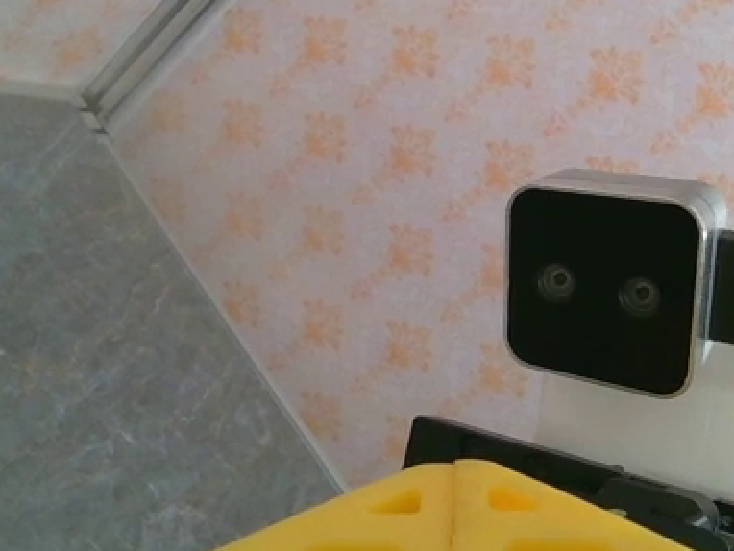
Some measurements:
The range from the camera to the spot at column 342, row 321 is 765 mm.
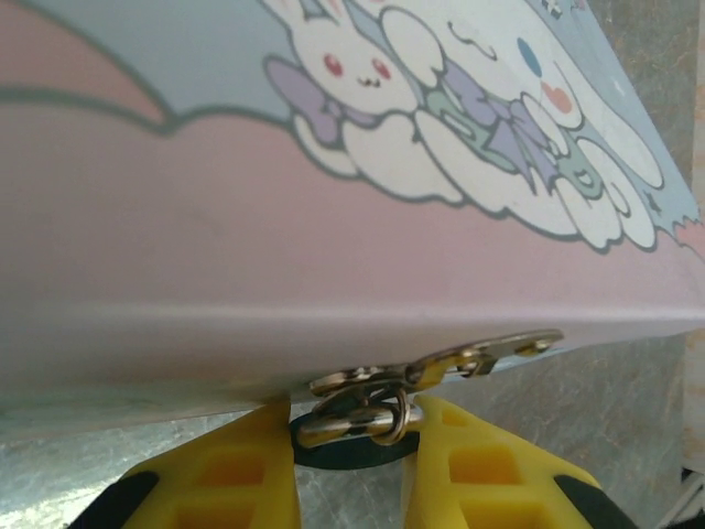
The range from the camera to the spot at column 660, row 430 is 435 mm.
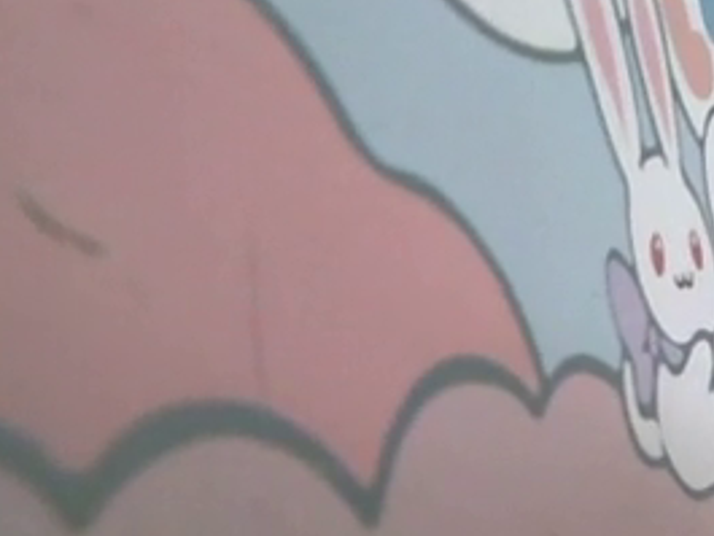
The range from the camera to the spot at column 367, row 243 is 65 mm.
